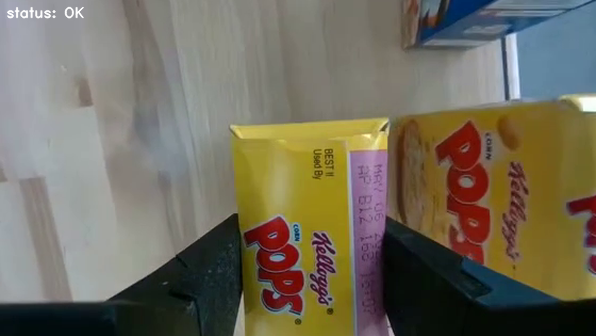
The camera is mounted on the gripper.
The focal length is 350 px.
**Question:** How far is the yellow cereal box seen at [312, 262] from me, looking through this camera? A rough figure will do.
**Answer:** 9cm

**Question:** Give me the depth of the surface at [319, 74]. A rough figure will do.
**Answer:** 21cm

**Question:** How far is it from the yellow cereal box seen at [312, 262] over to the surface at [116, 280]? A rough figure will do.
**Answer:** 22cm

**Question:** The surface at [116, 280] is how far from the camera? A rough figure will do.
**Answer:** 25cm

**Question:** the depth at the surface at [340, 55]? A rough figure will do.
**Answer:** 21cm

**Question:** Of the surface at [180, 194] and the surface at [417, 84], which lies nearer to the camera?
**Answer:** the surface at [417, 84]

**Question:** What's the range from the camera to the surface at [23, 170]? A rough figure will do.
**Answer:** 24cm

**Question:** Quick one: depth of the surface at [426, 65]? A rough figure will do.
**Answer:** 21cm

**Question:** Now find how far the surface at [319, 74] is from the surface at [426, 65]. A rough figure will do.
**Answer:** 7cm

